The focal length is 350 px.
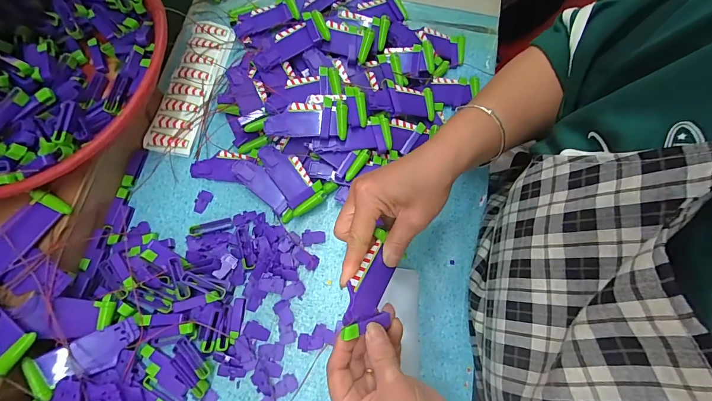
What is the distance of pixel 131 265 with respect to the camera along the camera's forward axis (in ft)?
1.21

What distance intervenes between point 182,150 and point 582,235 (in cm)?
41.9

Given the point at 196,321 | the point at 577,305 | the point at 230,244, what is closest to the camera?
the point at 577,305

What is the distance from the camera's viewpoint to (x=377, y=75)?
0.43 metres

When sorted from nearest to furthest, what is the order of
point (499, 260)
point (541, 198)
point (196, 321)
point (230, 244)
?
point (541, 198) → point (499, 260) → point (196, 321) → point (230, 244)

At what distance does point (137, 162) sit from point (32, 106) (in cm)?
10.5

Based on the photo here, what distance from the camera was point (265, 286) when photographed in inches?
14.77

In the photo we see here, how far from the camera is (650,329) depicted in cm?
17.0

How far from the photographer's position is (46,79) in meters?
0.36

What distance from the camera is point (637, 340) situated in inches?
6.99

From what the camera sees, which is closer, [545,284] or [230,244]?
[545,284]

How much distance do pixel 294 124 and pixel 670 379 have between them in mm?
352

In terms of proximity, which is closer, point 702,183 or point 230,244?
point 702,183

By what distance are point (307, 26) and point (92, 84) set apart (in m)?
0.24

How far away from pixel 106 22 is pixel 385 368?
46.7 cm

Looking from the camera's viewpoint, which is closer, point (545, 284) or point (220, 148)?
point (545, 284)

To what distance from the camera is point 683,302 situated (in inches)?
6.07

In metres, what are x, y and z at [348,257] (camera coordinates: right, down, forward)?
(-0.006, 0.047, 0.289)

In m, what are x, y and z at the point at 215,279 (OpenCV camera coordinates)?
(-0.146, 0.082, 0.366)

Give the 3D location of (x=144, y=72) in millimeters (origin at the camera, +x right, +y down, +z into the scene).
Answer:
(-224, -135, 371)

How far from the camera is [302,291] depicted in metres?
0.38

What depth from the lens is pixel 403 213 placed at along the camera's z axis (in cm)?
28.7

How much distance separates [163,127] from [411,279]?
0.35 m
